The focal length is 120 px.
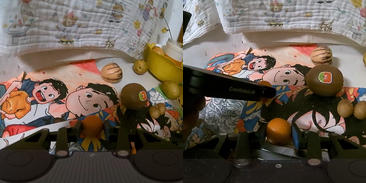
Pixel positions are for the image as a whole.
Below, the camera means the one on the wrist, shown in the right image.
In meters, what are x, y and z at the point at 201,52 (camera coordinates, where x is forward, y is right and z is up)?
(0.422, -0.299, 0.160)

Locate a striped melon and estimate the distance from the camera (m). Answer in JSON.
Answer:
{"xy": [321, 56], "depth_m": 0.237}

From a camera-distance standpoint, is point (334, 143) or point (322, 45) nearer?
point (334, 143)

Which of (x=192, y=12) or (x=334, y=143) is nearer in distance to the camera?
(x=334, y=143)

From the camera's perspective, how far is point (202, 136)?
6.85 inches

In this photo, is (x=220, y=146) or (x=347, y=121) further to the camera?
(x=347, y=121)

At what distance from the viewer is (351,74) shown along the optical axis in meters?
0.23

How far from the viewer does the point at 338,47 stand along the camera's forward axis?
0.968 ft

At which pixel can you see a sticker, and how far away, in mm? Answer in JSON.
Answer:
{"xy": [324, 81], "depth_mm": 173}

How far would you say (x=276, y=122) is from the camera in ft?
0.42

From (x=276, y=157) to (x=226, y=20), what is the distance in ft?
0.97

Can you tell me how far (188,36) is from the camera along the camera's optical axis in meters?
0.36

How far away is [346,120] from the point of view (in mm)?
158

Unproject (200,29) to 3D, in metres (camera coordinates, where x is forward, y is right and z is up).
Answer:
(0.306, -0.237, 0.201)

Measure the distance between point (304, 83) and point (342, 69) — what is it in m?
0.11

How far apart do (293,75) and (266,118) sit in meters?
0.12

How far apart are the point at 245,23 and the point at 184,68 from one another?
8.96 inches

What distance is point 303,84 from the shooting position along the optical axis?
9.23 inches

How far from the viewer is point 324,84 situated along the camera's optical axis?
0.17 meters
